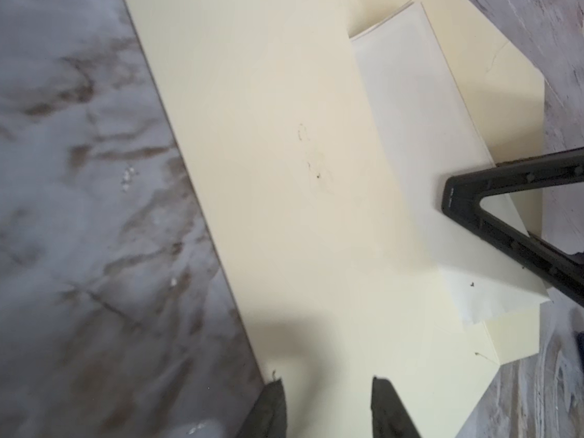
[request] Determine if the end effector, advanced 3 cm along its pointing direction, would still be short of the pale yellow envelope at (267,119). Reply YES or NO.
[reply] YES
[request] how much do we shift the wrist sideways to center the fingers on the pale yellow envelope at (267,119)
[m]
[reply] 0.019 left
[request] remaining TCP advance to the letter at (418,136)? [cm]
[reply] 8.8
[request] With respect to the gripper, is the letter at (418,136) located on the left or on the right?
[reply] right
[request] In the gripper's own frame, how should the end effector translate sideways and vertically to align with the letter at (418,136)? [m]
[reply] 0.042 right and 0.044 up
